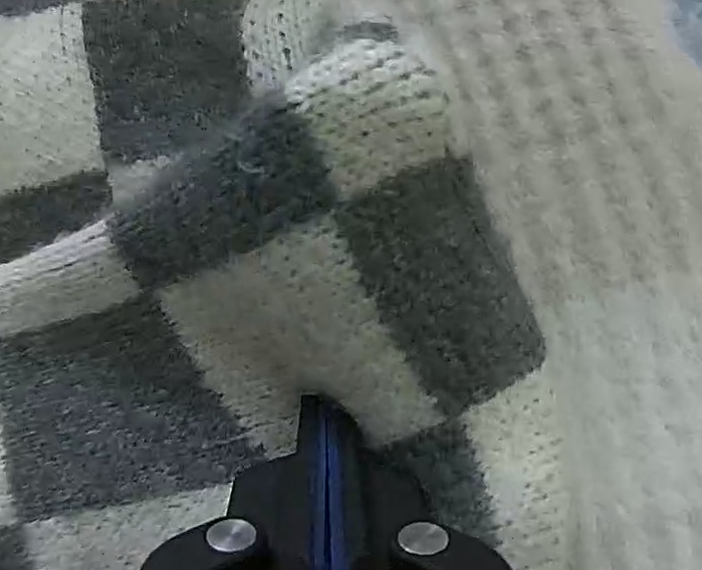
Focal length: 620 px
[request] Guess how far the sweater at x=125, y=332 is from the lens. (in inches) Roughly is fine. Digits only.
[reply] 5
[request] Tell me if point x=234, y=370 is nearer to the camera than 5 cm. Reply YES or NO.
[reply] NO
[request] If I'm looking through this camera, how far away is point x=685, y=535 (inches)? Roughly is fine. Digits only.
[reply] 4
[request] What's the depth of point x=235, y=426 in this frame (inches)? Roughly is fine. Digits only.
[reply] 5
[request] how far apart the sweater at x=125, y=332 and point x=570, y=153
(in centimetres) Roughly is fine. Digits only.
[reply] 10
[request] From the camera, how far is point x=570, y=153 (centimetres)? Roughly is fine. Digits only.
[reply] 13
